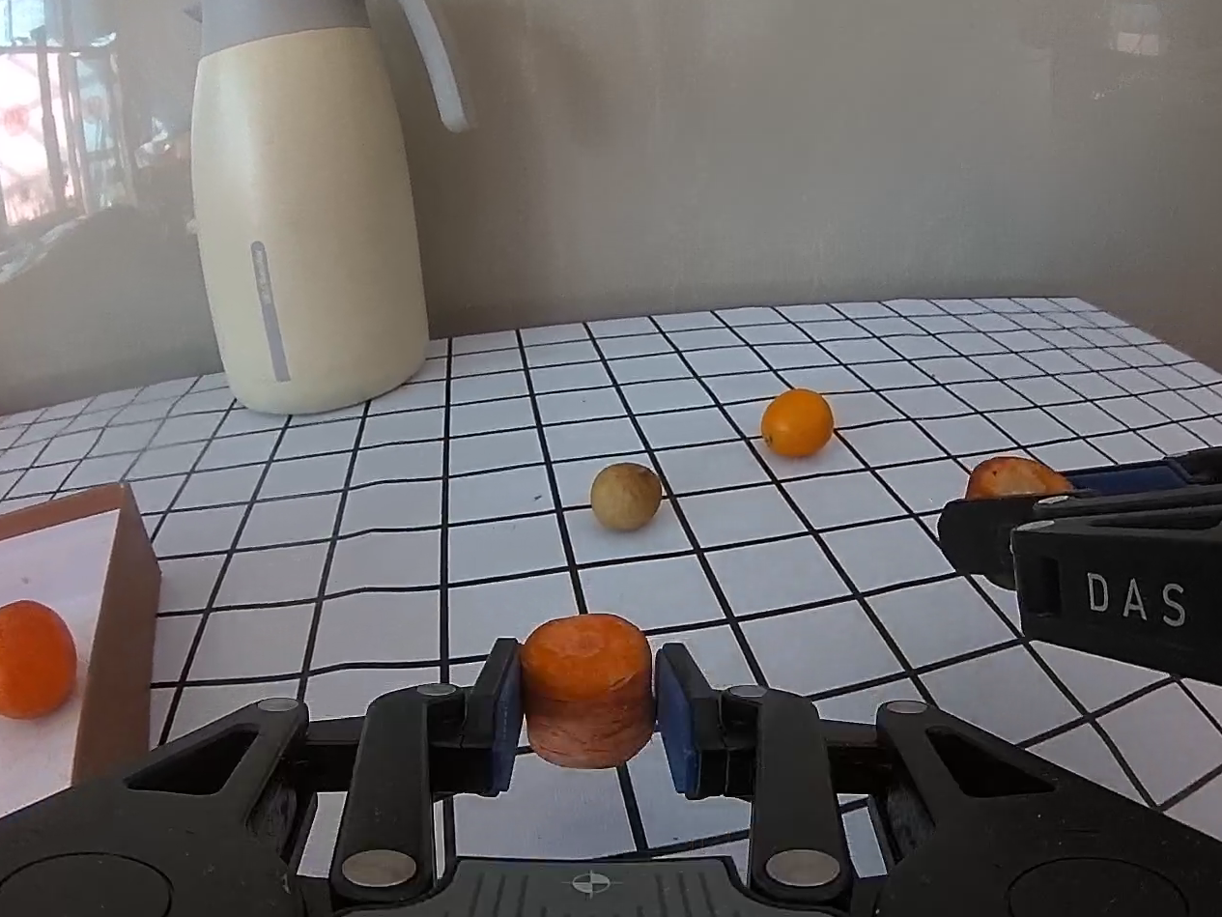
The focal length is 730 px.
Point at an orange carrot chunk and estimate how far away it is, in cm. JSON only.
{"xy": [586, 703], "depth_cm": 13.6}
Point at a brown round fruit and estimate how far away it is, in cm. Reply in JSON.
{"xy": [627, 498], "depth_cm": 26.8}
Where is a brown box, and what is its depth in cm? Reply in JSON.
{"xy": [118, 592], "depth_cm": 19.7}
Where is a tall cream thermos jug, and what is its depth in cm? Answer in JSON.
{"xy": [306, 206], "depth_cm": 33.7}
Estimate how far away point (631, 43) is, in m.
0.438
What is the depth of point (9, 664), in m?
0.173
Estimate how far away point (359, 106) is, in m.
0.336
